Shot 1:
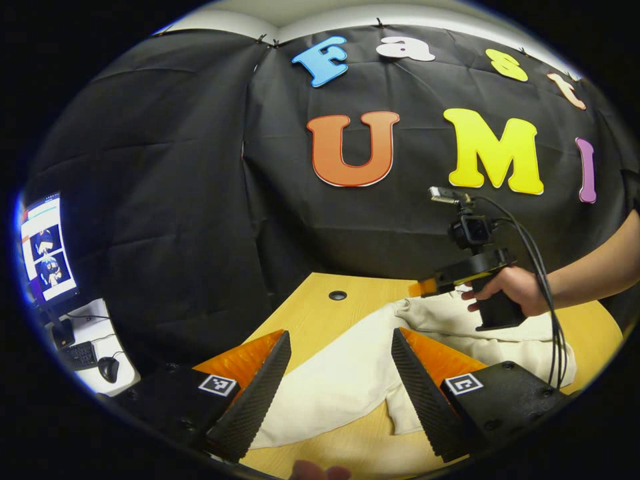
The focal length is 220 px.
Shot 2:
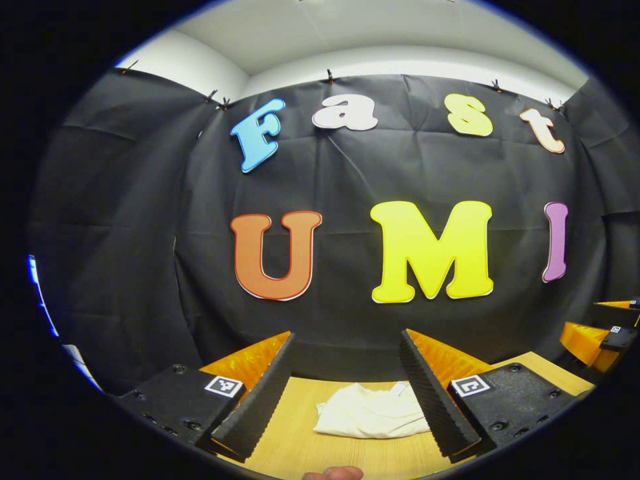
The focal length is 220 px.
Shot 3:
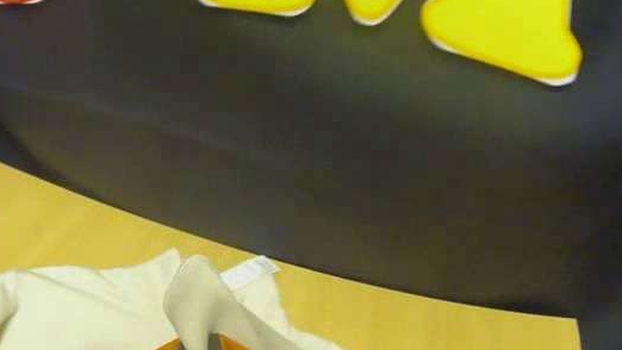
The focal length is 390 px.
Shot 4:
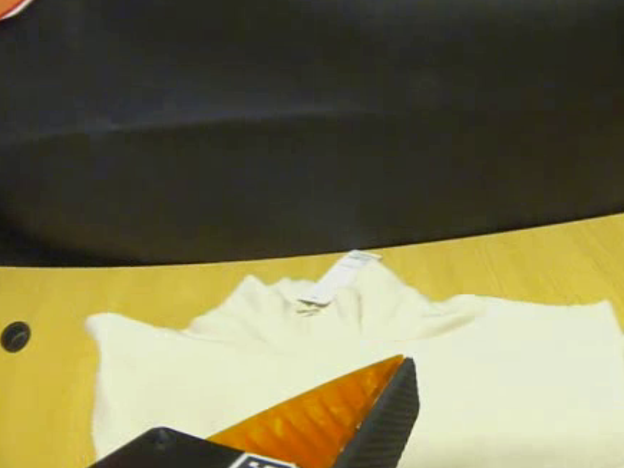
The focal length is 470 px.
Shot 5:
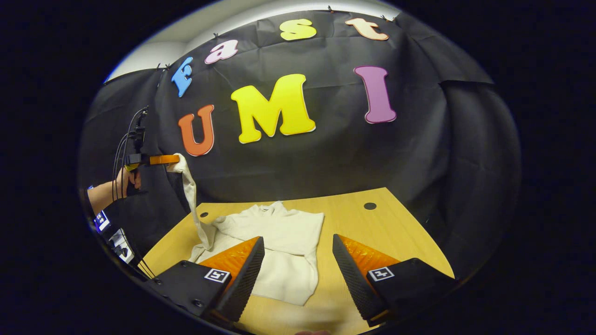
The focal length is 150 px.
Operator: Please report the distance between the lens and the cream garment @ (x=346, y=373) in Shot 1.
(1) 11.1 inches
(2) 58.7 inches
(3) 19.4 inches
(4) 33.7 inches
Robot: 1
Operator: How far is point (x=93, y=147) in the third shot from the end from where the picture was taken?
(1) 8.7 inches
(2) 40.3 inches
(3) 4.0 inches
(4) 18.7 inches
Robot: 4
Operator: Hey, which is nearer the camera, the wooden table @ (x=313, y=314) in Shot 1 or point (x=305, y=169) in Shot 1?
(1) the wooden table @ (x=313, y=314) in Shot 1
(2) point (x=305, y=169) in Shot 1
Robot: 1
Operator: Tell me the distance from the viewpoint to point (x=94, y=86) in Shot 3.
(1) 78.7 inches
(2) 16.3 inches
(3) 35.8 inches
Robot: 2
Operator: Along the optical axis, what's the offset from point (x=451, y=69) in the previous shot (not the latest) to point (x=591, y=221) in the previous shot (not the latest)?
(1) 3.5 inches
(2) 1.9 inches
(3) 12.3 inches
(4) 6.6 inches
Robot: 1
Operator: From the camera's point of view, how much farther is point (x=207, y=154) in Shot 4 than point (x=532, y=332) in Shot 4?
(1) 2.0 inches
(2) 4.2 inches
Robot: 2
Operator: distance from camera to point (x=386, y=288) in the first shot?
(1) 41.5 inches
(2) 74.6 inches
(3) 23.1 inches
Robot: 3
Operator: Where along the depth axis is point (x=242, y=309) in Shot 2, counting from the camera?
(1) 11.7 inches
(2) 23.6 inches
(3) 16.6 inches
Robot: 2
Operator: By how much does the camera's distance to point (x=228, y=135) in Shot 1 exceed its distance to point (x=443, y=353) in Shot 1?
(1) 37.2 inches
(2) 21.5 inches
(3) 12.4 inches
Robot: 2
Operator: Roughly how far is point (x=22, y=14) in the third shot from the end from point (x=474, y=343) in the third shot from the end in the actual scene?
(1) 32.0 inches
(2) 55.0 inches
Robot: 1
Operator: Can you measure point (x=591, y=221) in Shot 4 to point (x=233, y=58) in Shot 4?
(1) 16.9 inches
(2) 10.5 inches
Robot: 1
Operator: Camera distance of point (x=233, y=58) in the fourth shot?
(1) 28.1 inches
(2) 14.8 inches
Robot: 2
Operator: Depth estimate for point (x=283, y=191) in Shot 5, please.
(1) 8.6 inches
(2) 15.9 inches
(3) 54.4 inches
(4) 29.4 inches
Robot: 4
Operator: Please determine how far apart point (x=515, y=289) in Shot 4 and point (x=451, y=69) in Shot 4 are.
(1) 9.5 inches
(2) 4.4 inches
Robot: 1
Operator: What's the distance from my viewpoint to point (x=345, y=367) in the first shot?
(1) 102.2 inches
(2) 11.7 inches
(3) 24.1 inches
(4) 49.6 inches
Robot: 2
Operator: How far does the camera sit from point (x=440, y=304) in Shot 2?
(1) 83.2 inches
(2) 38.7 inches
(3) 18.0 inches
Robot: 3
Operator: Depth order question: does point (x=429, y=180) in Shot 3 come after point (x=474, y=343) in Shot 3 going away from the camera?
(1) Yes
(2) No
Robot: 2
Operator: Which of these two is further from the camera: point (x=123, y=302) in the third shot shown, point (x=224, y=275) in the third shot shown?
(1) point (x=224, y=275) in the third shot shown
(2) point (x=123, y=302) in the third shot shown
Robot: 1
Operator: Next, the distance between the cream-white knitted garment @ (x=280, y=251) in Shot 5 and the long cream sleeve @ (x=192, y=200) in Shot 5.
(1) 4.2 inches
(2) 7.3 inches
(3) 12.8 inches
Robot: 3
